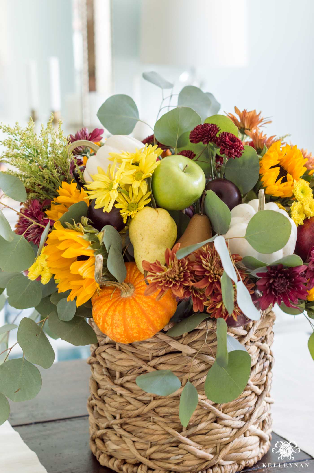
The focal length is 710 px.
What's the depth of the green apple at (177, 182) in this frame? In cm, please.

Approx. 91.6 cm

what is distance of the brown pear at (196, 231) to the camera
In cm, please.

Approx. 91.9 cm

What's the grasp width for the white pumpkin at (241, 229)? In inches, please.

Approx. 3.6 in

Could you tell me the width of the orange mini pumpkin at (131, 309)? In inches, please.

Approx. 4.2 in

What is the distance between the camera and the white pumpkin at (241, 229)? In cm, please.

Approx. 89.7 cm

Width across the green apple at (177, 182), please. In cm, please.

Approx. 7.4 cm

